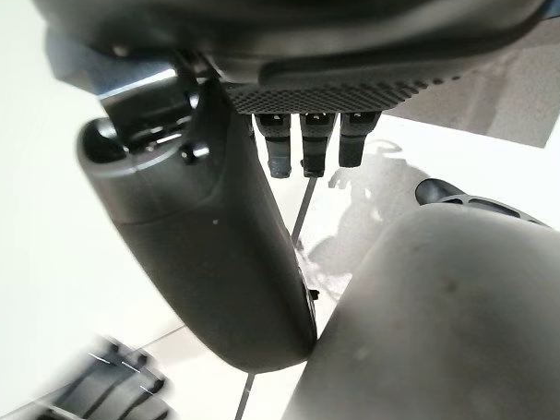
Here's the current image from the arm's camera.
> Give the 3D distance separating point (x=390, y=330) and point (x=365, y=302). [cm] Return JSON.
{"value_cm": 1.4}
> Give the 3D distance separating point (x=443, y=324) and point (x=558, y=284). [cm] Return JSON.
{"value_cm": 3.7}
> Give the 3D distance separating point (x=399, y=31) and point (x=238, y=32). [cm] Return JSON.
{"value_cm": 2.9}
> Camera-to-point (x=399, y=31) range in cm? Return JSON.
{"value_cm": 5.1}
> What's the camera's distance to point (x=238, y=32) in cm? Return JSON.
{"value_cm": 5.1}
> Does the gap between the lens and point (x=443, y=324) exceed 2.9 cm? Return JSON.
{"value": true}
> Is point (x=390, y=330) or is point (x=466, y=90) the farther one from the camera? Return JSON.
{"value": "point (x=466, y=90)"}
